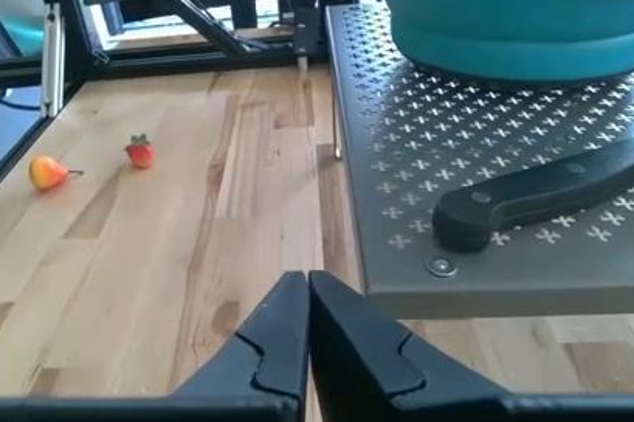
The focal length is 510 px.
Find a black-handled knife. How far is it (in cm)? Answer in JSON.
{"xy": [543, 193], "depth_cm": 16.0}
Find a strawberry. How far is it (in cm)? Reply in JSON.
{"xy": [140, 149], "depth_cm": 48.9}
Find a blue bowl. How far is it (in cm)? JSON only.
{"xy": [495, 20], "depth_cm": 21.4}
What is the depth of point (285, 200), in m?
0.42
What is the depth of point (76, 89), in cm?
68.0
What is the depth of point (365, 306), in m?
0.09
